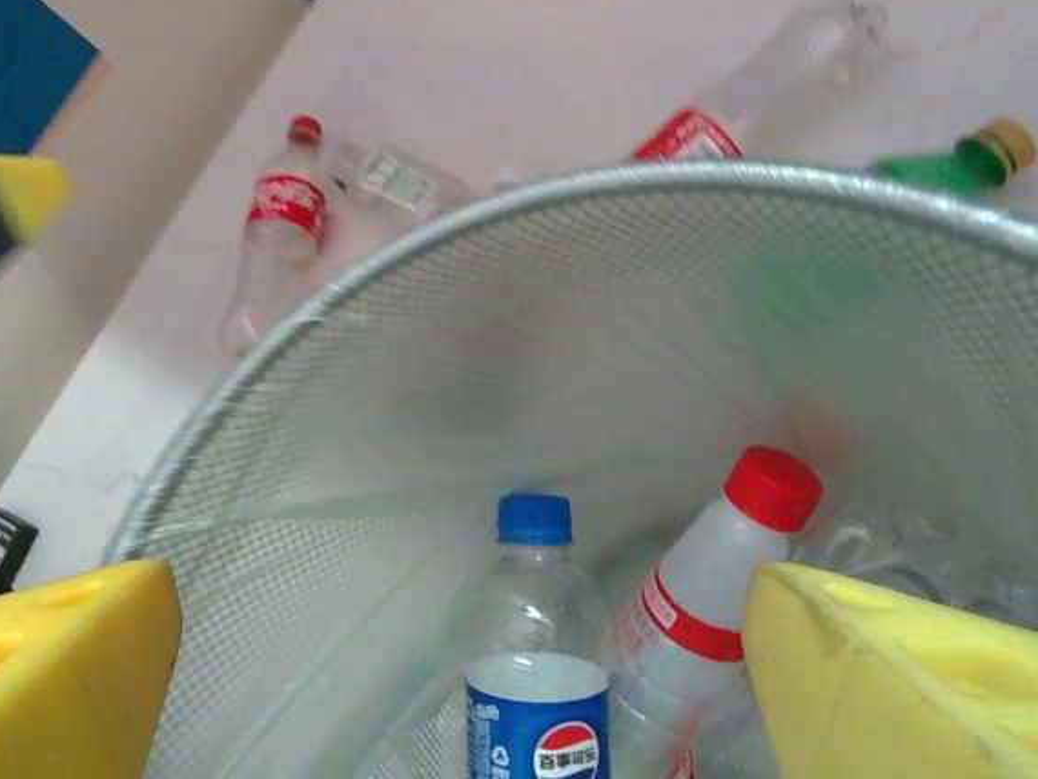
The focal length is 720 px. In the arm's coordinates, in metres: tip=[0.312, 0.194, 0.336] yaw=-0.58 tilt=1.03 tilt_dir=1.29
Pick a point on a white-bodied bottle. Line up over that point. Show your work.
White-bodied bottle: at (720, 588)
Where the gripper would land: (714, 685)
Offset right in the picture ≈ 0.009 m
Offset up in the picture ≈ 0.031 m
Picture right, in the arm's axes = (cos(yaw), sin(yaw)) = (cos(-0.58), sin(-0.58)) = (0.836, -0.548)
Picture up, in the arm's axes = (-sin(yaw), cos(yaw)) = (0.548, 0.836)
Move = offset right * picture right + offset up * picture up = 0.009 * (0.836, -0.548) + 0.031 * (0.548, 0.836) = (0.025, 0.021) m
New position = tip + move = (0.312, 0.194) + (0.025, 0.021) = (0.337, 0.215) m
Distance to move = sqrt(0.025^2 + 0.021^2) = 0.033 m
Lined up to begin with (within 0.02 m)? 0.033 >= 0.02, so no
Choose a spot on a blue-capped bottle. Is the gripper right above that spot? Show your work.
Blue-capped bottle: at (536, 632)
Where the gripper would land: (714, 685)
Offset right in the picture ≈ -0.059 m
Offset up in the picture ≈ 0.017 m
Picture right, in the arm's axes = (cos(yaw), sin(yaw)) = (cos(-0.58), sin(-0.58)) = (0.836, -0.548)
Picture up, in the arm's axes = (-sin(yaw), cos(yaw)) = (0.548, 0.836)
Move = offset right * picture right + offset up * picture up = -0.059 * (0.836, -0.548) + 0.017 * (0.548, 0.836) = (-0.040, 0.047) m
New position = tip + move = (0.312, 0.194) + (-0.040, 0.047) = (0.272, 0.241) m
Distance to move = sqrt((-0.040)^2 + 0.047^2) = 0.062 m
Lined up (within 0.02 m)? 0.062 >= 0.02, so no
